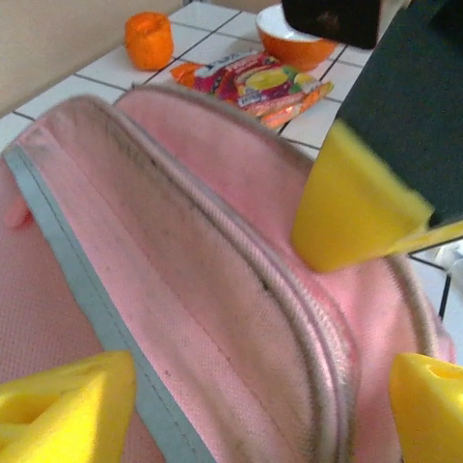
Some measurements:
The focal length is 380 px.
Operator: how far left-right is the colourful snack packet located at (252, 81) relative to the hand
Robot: 0.8 cm left
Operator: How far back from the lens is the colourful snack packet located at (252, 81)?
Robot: approximately 43.2 cm
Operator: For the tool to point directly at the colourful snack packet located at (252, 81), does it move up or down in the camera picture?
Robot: up
